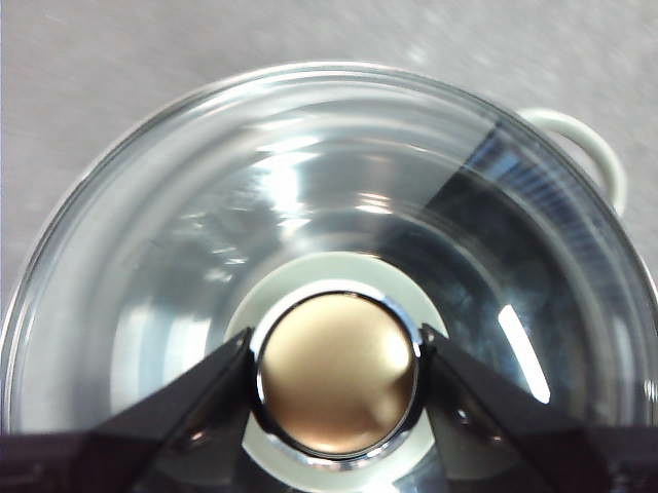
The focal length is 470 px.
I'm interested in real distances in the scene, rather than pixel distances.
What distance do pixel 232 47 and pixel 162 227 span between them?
0.855 ft

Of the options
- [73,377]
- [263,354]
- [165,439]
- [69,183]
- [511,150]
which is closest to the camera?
[165,439]

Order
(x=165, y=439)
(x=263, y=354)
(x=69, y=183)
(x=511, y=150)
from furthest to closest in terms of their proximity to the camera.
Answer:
(x=69, y=183) → (x=511, y=150) → (x=263, y=354) → (x=165, y=439)

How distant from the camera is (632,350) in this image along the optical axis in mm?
163

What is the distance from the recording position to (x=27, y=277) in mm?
144

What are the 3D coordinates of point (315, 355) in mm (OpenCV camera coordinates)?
(-5, 25, 109)

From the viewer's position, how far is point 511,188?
174 mm

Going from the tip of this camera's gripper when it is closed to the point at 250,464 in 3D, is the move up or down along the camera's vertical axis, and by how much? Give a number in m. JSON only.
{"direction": "down", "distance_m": 0.036}

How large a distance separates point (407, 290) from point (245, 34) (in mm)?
327

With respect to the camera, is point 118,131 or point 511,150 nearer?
point 511,150

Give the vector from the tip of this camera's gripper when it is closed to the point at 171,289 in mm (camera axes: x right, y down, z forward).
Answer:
(-61, -11, 41)

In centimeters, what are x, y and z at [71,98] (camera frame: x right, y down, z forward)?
(-21.5, -12.1, 38.0)

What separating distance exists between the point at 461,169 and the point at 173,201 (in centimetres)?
10.7

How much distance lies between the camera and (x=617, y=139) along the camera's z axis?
36.1cm

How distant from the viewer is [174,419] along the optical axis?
8.2 cm

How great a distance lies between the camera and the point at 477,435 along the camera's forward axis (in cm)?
8.6

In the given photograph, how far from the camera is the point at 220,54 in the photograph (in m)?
0.376

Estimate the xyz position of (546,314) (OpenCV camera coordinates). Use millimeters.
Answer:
(78, 25, 175)

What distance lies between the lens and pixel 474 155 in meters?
0.175

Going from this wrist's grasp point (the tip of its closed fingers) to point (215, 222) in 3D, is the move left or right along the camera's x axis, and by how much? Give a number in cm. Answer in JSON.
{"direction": "left", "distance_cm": 4.6}

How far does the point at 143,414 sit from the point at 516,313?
0.142 m

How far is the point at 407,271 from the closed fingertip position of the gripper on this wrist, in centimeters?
6.8

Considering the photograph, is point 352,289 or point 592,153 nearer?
point 352,289

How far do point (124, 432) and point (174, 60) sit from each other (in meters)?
0.364

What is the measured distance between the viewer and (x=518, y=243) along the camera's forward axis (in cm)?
17.7

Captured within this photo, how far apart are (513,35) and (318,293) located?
1.173 feet

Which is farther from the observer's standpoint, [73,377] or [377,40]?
[377,40]
